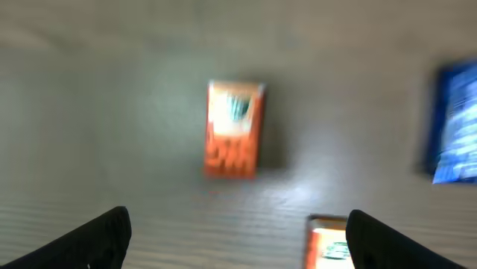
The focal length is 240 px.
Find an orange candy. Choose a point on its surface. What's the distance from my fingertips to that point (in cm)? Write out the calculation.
Where the fingertips would meet: at (233, 224), depth ≈ 9.6 cm
Orange candy: at (238, 127), depth ≈ 16.6 cm
Ahead = object depth − fingertip depth = 16.6 − 9.6 = 7.0 cm
Right of the fingertips ≈ 0.3 cm
Down from the fingertips ≈ -4.1 cm
Total distance = √(ahead² + right² + down²) = √(7.0² + 0.3² + (-4.1)²) = 8.1 cm
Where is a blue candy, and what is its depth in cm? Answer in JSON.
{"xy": [455, 123], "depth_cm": 15.0}
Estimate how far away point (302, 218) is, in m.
0.18
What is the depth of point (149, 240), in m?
0.19
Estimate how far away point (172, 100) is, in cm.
17.8
